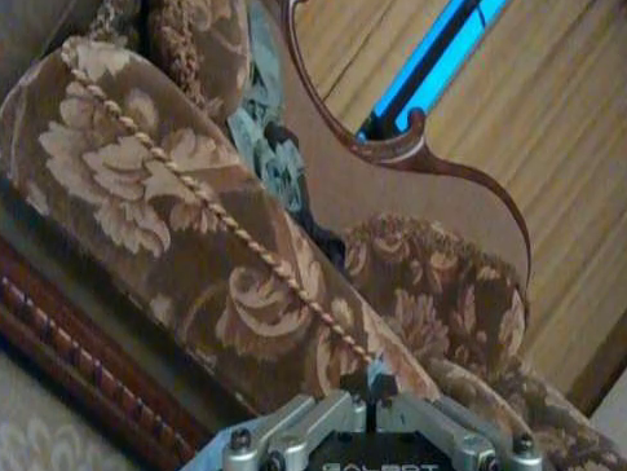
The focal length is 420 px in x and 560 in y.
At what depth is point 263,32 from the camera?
1.394 meters

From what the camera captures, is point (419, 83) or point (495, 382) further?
point (419, 83)

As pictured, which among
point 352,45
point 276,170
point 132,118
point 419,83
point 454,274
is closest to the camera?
point 132,118

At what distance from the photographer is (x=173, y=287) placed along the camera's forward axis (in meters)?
0.620

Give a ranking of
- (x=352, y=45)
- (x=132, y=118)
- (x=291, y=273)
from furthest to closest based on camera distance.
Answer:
(x=352, y=45) > (x=291, y=273) > (x=132, y=118)

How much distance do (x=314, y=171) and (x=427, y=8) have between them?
1.049m

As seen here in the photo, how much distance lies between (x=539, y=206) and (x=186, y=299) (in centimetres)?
244.7

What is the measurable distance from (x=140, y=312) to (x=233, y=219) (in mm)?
207

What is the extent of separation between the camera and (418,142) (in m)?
1.736

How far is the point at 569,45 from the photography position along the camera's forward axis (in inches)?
90.95

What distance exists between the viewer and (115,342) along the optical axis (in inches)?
28.02

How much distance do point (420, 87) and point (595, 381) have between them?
80.90 inches

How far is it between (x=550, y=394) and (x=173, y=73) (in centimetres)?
143.3

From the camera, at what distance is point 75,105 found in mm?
578

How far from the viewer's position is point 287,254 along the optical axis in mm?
677

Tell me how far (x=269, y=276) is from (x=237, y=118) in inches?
20.93

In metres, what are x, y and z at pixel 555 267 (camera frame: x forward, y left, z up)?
(2.607, -1.566, -0.153)

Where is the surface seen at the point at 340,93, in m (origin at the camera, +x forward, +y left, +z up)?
(2.120, -0.138, 0.533)

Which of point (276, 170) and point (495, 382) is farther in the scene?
point (495, 382)

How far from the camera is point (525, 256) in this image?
1.914 metres

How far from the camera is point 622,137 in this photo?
247.0 centimetres

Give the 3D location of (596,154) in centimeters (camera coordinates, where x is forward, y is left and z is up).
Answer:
(246.4, -174.5, 37.5)

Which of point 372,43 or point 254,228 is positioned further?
point 372,43
